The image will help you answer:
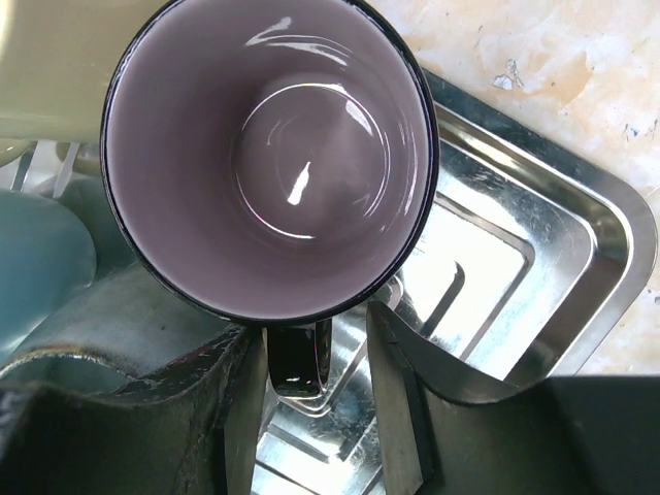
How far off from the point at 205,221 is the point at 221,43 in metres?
0.048

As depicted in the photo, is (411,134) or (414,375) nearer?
(414,375)

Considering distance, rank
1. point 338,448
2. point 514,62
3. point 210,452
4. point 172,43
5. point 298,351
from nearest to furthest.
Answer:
point 210,452 → point 172,43 → point 298,351 → point 514,62 → point 338,448

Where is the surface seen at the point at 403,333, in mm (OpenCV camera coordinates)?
(19, 21, 104)

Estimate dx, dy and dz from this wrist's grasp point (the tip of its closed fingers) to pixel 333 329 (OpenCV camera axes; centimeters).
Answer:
(0.6, 1.9, 5.3)

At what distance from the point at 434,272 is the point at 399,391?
11.7cm

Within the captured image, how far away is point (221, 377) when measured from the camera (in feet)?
0.263

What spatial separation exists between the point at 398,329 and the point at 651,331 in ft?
0.507

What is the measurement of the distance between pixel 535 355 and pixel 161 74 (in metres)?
0.192

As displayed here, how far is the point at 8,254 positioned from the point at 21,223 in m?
0.018

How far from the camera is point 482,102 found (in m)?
0.169

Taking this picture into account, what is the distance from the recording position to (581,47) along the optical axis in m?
0.165

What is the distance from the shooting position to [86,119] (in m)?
0.147

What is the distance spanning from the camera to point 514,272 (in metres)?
0.186

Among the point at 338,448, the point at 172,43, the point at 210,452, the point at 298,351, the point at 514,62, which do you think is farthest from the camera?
the point at 338,448

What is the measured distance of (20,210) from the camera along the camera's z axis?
164mm

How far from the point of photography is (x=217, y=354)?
9.1 centimetres

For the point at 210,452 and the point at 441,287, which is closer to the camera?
the point at 210,452

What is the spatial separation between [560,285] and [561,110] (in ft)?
0.254

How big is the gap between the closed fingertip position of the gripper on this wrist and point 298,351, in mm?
27

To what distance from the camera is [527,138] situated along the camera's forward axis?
16.9cm

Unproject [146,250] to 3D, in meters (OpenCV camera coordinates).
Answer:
(-0.045, 0.000, 0.100)

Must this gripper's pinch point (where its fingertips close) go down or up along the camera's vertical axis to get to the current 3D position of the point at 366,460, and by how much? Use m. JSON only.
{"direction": "down", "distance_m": 0.093}

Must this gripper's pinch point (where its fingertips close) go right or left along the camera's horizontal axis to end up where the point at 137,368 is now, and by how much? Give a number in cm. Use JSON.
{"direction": "left", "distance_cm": 4.7}

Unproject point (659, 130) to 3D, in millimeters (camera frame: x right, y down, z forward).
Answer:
(139, -51, 168)

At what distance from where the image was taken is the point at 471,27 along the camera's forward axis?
168 mm

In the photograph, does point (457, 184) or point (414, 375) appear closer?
point (414, 375)
